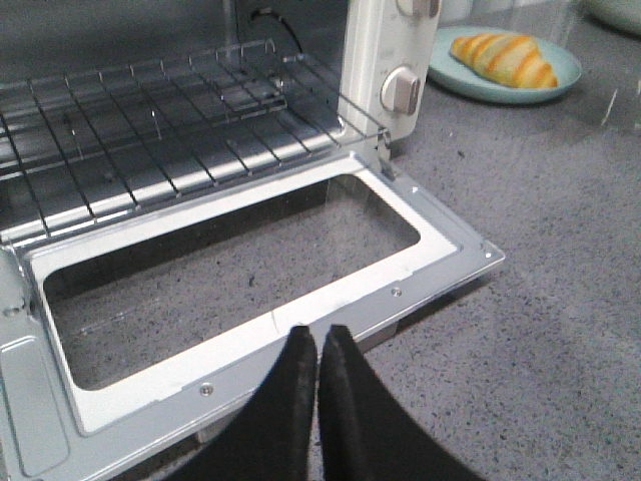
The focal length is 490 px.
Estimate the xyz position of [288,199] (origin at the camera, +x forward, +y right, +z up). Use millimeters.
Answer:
(405, -26, 17)

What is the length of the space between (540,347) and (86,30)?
0.439 m

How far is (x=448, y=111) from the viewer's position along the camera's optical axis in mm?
540

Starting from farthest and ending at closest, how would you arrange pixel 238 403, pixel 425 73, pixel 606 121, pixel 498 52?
pixel 498 52 > pixel 606 121 > pixel 425 73 > pixel 238 403

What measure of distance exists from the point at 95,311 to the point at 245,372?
0.407 feet

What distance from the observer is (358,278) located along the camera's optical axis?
299mm

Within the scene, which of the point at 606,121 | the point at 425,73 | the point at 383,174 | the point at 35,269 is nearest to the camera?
the point at 35,269

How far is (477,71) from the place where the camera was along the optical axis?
0.615m

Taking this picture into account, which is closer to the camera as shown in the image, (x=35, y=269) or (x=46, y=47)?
(x=35, y=269)

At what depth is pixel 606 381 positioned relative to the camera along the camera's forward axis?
0.941 feet

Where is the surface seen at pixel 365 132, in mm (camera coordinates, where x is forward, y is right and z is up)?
(390, 35, 69)

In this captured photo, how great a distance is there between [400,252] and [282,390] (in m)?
0.241

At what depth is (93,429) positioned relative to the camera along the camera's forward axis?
216 millimetres

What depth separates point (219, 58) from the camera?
50.1 centimetres

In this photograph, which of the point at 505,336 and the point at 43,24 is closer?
the point at 505,336

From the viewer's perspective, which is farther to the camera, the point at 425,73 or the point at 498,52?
the point at 498,52

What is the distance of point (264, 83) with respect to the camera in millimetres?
473

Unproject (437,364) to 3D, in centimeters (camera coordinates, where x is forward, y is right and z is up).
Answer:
(29.1, 6.8, -8.4)

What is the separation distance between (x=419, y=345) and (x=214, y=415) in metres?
0.132

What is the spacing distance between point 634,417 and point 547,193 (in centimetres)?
20.7

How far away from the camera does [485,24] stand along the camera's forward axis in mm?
768

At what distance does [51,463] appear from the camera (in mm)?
203

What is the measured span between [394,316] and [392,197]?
104mm
